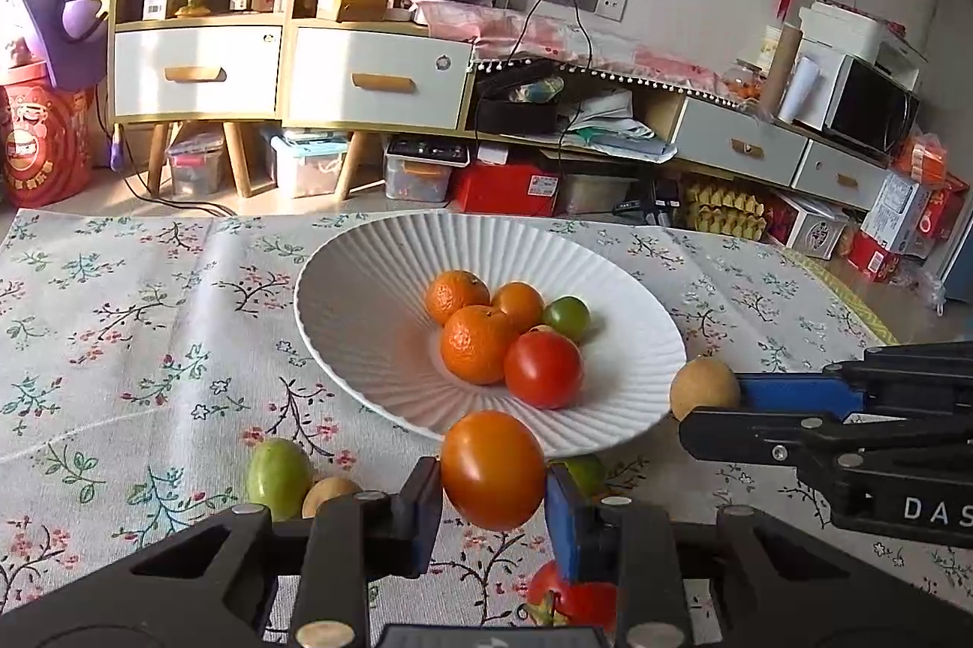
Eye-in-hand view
Operator: After a horizontal flip of the image, would the green fruit @ (281, 469) sit on the right side of the orange tomato @ (493, 466)?
1) yes
2) no
Robot: 1
Operator: If this photo were rotated 90 degrees counterclockwise, would the green fruit @ (281, 469) be above or below the orange tomato @ (493, 466)?
1) below
2) above
Robot: 1
